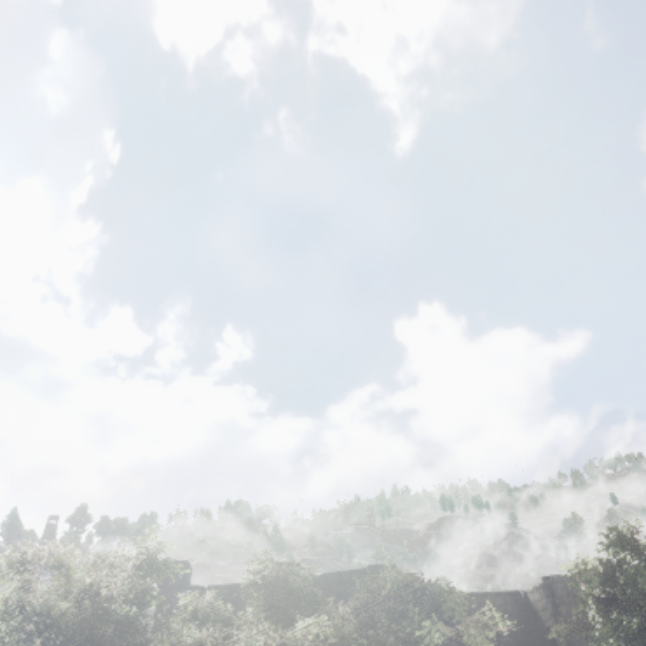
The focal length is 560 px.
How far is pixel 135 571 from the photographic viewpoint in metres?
15.3

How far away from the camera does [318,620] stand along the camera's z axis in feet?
52.9

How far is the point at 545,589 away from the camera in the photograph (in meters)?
32.3

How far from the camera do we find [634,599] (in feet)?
61.2

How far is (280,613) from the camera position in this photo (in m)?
19.1

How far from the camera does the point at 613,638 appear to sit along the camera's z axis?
18.6m

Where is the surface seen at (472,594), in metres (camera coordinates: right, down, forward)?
(8.37, 15.30, 36.17)

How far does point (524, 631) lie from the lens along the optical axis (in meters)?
35.5

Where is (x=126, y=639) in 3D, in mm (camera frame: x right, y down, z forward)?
(-5138, 7907, 15533)

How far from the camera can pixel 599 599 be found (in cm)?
1940

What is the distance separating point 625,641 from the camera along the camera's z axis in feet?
67.8
